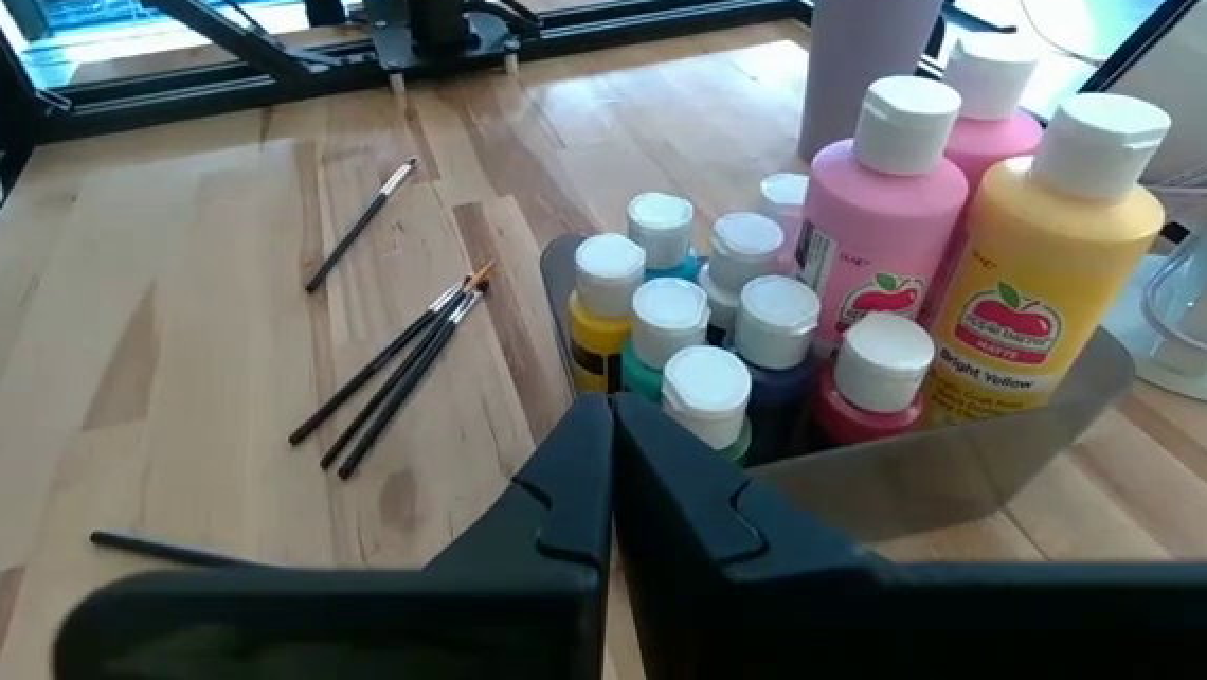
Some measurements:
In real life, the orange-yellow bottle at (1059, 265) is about 0.124 metres long.
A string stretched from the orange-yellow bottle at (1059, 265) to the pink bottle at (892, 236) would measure 0.048 metres.
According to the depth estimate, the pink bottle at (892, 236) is 0.223 metres from the camera.
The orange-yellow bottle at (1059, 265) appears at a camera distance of 0.209 metres.
